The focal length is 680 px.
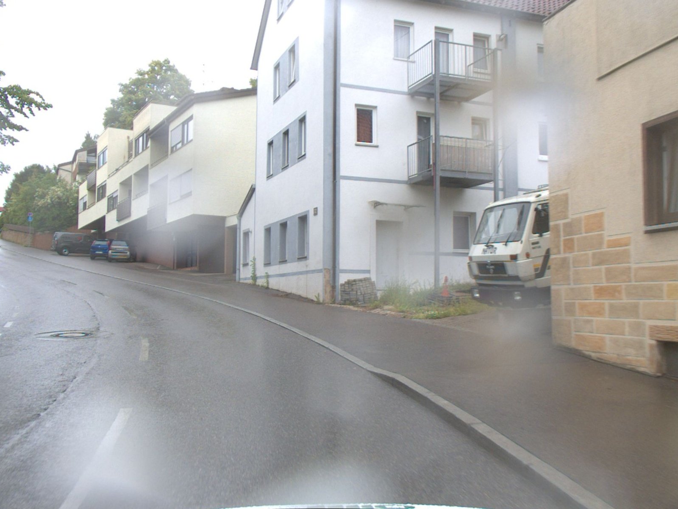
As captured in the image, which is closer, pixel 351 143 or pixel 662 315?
pixel 662 315

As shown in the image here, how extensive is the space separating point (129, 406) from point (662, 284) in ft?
19.8

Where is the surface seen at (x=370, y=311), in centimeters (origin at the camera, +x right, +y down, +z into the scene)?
(77, 134, 1701)

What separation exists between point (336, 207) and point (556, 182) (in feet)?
32.4

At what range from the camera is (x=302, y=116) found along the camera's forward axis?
2131 centimetres

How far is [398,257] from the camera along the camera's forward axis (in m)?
20.2

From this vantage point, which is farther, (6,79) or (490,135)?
(490,135)

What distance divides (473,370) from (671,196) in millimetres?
3102

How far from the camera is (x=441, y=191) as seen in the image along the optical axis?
67.7ft

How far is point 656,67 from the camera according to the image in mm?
8085

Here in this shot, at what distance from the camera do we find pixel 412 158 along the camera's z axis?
20.4m

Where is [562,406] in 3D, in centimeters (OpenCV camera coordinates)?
(217, 141, 669)

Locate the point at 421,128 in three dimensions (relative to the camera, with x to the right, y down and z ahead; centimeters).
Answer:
(252, -366, 2099)

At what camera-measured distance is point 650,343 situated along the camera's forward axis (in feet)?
26.2

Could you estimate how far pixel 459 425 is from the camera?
6.12 m

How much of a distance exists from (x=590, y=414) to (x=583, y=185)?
393 cm

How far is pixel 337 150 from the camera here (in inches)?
762

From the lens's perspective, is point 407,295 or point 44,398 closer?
point 44,398

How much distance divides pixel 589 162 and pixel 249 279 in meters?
18.9

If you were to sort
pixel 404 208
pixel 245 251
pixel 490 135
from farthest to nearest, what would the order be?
pixel 245 251 > pixel 490 135 > pixel 404 208

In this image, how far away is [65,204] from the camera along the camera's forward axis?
6795 centimetres

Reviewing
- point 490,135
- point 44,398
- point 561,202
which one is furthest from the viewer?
point 490,135

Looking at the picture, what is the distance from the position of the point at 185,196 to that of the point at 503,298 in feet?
84.6
